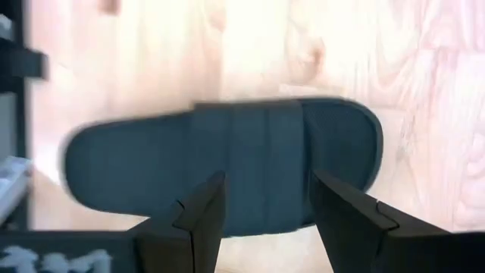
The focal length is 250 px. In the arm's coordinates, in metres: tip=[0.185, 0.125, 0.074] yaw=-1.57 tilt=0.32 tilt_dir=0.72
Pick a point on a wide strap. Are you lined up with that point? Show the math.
Wide strap: pixel (261, 144)
Spot straight below the gripper: (275, 160)
Offset right in the image: about -0.009 m
Offset up in the image: about 0.009 m
Image right, in the arm's axes = (cos(yaw), sin(yaw)) = (cos(-1.57), sin(-1.57)) = (0.001, -1.000)
Image up, in the arm's axes = (-sin(yaw), cos(yaw)) = (1.000, 0.001)
Move = offset right * image right + offset up * image up = -0.009 * (0.001, -1.000) + 0.009 * (1.000, 0.001) = (0.009, 0.009) m
Target = tip + move = (0.185, 0.125) + (0.009, 0.009) = (0.194, 0.134) m
Length of the move = sqrt(0.009^2 + 0.009^2) = 0.013 m
Lined up (within 0.02 m)? 0.013 < 0.02, so yes
